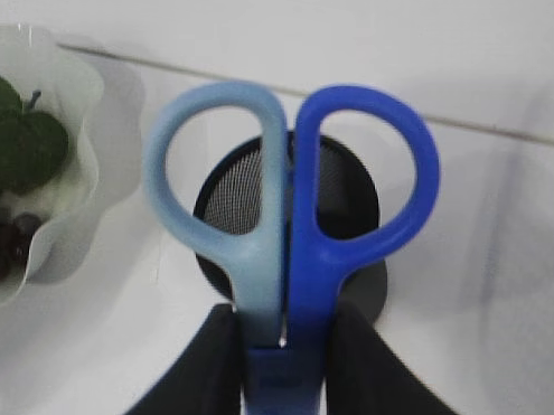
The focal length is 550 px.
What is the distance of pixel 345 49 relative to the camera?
389 mm

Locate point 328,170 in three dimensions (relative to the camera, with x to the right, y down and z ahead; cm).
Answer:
(2.3, -1.6, 24.1)

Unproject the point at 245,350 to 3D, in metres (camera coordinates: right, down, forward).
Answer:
(-0.006, 0.029, 0.114)

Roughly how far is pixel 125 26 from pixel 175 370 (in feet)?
1.35

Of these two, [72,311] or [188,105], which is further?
[72,311]

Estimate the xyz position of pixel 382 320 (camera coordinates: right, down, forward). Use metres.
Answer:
(0.060, 0.064, 0.313)

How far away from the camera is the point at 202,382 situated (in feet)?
0.28

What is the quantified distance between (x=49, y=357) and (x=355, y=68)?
0.906ft

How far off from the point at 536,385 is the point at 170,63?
0.33 meters

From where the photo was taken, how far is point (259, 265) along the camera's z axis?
10.7cm

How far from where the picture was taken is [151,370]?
332mm

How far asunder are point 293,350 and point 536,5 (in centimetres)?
34.6

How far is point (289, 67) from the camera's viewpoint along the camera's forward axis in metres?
0.39

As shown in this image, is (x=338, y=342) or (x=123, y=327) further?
(x=123, y=327)

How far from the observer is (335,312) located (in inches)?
4.35

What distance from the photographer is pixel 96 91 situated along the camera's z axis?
14.30 inches

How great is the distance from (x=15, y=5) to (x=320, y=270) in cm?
48.7

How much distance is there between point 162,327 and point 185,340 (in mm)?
18

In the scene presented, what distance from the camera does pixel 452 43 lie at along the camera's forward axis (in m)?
0.37

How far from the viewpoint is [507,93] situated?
1.141 ft

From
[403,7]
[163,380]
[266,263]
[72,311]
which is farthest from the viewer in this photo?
[403,7]

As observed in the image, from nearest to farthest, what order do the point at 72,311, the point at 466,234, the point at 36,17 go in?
the point at 466,234 < the point at 72,311 < the point at 36,17

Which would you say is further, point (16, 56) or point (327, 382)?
point (16, 56)
